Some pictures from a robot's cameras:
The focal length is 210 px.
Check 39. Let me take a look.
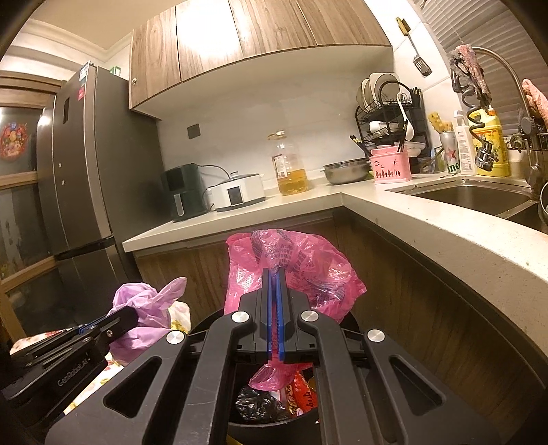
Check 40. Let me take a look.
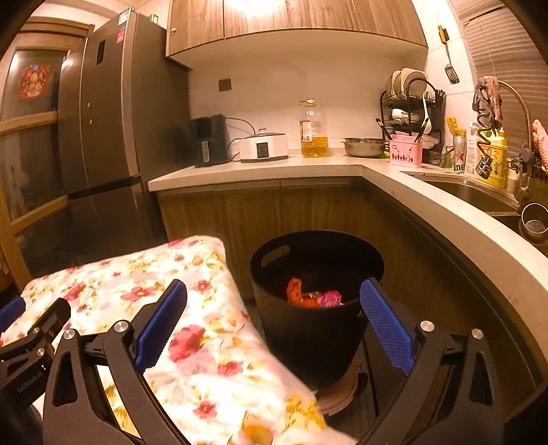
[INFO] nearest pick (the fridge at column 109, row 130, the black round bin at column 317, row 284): the black round bin
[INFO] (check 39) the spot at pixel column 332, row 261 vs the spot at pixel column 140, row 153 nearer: the spot at pixel column 332, row 261
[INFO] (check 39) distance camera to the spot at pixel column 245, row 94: 117.1 cm
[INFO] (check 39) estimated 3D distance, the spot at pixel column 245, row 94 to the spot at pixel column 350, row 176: 83.4 cm
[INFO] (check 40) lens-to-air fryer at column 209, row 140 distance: 110.4 cm
